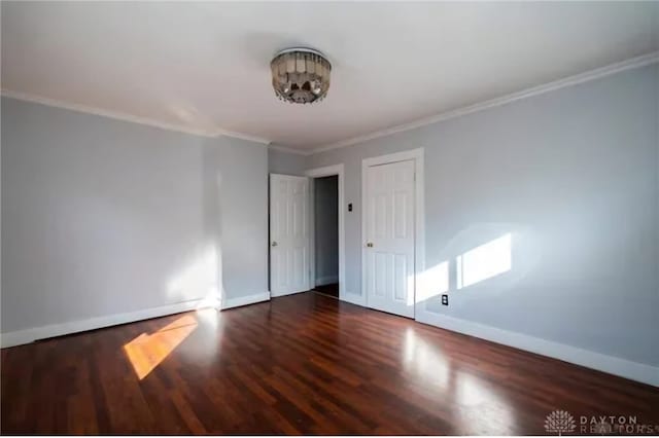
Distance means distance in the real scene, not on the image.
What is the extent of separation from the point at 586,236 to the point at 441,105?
184 centimetres

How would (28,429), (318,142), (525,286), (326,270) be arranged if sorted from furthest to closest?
(326,270) > (318,142) > (525,286) > (28,429)

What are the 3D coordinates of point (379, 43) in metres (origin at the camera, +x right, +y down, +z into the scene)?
(0.35, -1.24, 2.21)

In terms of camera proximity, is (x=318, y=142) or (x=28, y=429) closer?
(x=28, y=429)

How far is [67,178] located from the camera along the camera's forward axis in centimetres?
341

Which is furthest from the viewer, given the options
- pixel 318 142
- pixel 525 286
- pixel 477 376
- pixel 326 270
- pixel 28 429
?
pixel 326 270

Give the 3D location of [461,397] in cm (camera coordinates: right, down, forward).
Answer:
(93, 125, 220)

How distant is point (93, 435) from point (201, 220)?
9.59ft

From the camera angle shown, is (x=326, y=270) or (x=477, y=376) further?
(x=326, y=270)

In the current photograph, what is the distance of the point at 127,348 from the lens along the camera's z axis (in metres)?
3.10

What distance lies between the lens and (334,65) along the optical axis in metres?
2.52

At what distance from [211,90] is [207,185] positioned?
176cm

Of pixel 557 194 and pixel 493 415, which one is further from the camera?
pixel 557 194

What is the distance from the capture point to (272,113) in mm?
3652

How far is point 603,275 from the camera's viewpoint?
2.61 meters

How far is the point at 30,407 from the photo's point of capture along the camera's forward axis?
2090mm

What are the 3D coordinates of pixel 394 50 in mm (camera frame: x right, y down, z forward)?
(481, -1238, 2312)

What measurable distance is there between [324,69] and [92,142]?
9.66ft

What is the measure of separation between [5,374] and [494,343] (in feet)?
14.2

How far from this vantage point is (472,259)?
343cm

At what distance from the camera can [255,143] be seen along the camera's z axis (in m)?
4.78

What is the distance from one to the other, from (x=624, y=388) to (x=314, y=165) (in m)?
4.56

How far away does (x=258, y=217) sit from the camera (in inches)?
190
